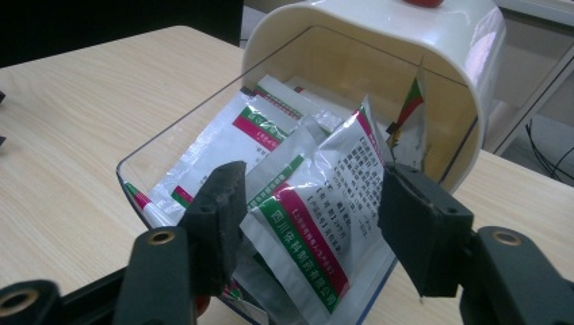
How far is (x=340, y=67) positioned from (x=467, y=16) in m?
0.080

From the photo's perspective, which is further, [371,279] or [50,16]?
[50,16]

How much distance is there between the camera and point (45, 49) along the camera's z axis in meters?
0.763

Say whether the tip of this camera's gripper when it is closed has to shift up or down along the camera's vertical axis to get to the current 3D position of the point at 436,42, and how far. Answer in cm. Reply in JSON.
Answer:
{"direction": "up", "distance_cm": 5.6}

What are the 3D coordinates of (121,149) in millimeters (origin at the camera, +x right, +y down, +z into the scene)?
(-193, -16, 343)

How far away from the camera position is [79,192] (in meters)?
0.292

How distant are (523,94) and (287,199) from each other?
165.9 centimetres

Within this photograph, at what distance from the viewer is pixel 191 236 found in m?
0.068

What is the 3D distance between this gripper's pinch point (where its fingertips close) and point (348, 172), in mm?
17

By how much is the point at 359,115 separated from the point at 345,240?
0.051m

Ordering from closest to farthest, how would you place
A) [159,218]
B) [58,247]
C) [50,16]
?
[159,218] < [58,247] < [50,16]

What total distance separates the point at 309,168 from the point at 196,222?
0.170ft

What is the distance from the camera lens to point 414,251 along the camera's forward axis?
79 mm

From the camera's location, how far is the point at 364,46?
0.193 m

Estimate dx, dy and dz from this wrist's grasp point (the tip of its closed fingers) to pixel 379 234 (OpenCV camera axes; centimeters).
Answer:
(3.3, 2.4, 1.8)

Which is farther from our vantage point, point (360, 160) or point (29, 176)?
point (29, 176)

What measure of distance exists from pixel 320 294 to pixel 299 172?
0.048 meters

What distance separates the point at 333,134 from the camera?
11.6 centimetres

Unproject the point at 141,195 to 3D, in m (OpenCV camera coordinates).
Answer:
(-0.056, 0.012, 0.113)

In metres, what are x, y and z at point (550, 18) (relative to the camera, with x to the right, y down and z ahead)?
(1.013, -0.556, 1.122)

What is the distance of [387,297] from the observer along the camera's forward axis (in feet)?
0.837

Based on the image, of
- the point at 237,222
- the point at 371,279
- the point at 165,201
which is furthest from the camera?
the point at 165,201

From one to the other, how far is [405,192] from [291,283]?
0.169ft

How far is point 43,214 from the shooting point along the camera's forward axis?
26.9cm

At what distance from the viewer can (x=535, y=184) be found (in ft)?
1.330

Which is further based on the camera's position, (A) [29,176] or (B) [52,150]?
(B) [52,150]

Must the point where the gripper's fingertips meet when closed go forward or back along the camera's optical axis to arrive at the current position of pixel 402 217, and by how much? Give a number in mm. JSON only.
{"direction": "back", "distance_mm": 28}
